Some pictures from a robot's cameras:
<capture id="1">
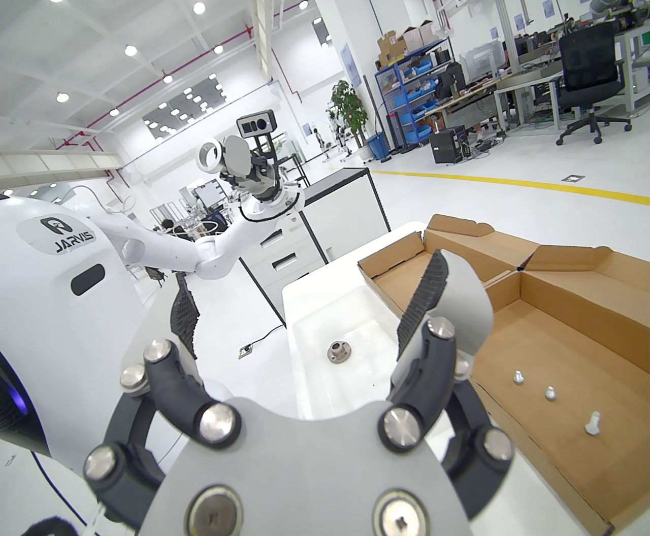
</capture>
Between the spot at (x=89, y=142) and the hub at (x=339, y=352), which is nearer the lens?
hub at (x=339, y=352)
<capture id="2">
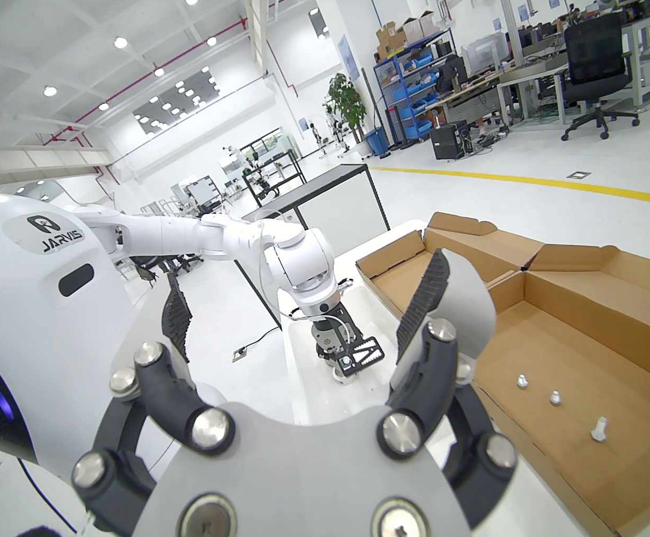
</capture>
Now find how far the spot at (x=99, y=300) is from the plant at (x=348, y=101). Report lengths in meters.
5.51
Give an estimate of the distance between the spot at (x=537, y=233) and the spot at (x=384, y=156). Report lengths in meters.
4.15
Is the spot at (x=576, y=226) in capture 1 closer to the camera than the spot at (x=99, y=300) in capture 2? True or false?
False
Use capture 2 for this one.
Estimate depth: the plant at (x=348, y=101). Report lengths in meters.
4.72
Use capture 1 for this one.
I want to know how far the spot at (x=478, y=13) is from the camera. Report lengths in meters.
4.23
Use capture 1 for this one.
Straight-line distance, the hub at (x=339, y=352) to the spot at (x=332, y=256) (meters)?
0.77
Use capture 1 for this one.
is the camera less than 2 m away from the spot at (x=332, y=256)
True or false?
True
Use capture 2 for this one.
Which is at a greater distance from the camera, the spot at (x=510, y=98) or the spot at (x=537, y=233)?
spot at (x=510, y=98)
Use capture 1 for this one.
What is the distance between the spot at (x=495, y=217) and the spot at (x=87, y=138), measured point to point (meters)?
8.53
